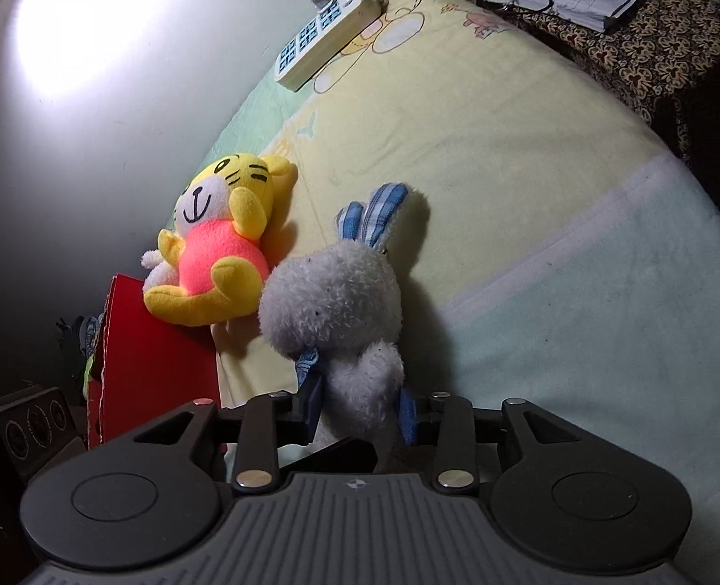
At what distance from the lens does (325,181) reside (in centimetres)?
28.5

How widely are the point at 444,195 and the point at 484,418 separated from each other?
5.59 inches

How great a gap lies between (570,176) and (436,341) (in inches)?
4.39

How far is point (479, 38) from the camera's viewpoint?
19.7cm

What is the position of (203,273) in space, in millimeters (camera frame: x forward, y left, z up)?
(276, 135, 16)

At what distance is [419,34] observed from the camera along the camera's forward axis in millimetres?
248

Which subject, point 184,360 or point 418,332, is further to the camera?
point 184,360

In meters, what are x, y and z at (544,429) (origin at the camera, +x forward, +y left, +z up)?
(0.075, -0.048, -0.036)

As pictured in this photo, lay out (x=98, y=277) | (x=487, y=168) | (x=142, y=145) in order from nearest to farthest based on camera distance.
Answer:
(x=487, y=168) → (x=142, y=145) → (x=98, y=277)

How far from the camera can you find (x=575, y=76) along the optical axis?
0.469ft

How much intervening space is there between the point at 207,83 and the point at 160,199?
311 mm

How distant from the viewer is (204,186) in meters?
0.297

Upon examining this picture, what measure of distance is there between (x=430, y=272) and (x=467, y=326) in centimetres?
4.0

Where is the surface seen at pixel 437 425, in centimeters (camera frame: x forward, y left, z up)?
(9.1, -2.2, -3.8)

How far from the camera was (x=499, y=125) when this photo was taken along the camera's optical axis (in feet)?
0.577

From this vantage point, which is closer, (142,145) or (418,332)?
(418,332)

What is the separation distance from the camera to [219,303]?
0.278m

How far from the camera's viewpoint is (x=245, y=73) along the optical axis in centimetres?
51.8

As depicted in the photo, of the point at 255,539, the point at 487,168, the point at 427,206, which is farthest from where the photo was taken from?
the point at 427,206

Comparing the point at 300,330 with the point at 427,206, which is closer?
the point at 300,330

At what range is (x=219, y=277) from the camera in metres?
0.243

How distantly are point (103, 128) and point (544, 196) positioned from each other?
756 mm
